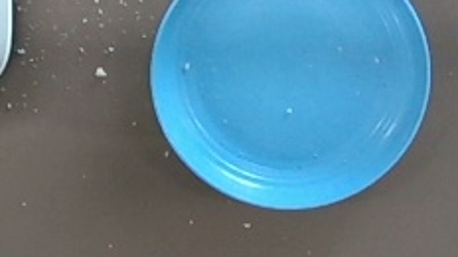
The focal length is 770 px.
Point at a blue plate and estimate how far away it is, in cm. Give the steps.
Pixel: (291, 50)
Endpoints: (151, 74), (429, 74)
Size in the image = 429 - 151 = 278 px
Physical size ≈ 19.8 cm
Distance from the camera = focal length · physical size / size in the image = 770 · 19.8 / 278 = 54.8 cm
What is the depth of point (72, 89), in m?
0.579
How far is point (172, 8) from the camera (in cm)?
53.6
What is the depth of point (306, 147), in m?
0.572
